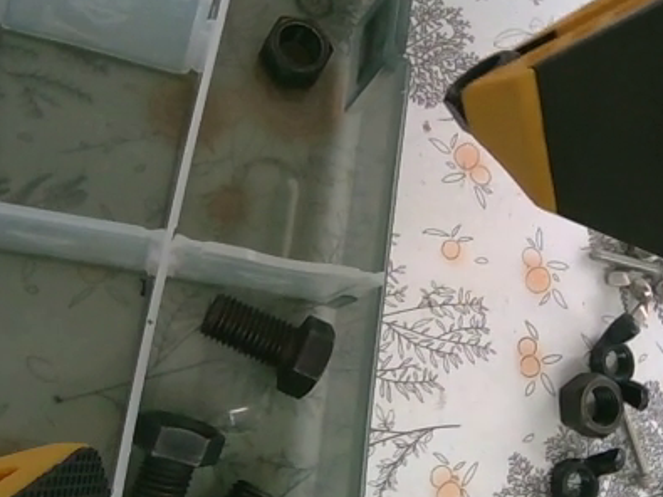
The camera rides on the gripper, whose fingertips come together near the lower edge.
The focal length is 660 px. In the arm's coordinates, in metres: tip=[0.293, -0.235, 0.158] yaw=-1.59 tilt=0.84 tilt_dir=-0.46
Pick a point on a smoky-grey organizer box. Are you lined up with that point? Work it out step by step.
Smoky-grey organizer box: at (388, 143)
Where the gripper would land if lowered straight down: (235, 452)
Offset right in the picture ≈ 0.036 m
Offset up in the picture ≈ 0.098 m
Picture right, in the arm's axes = (cos(yaw), sin(yaw)) = (cos(-1.59), sin(-1.59)) = (-0.019, -1.000)
Picture up, in the arm's axes = (-sin(yaw), cos(yaw)) = (1.000, -0.019)
Move = offset right * picture right + offset up * picture up = 0.036 * (-0.019, -1.000) + 0.098 * (1.000, -0.019) = (0.097, -0.038) m
New position = tip + move = (0.293, -0.235) + (0.097, -0.038) = (0.390, -0.273) m
Distance to move = sqrt(0.097^2 + (-0.038)^2) = 0.104 m
Lined up (within 0.02 m)? 0.104 >= 0.02, so no
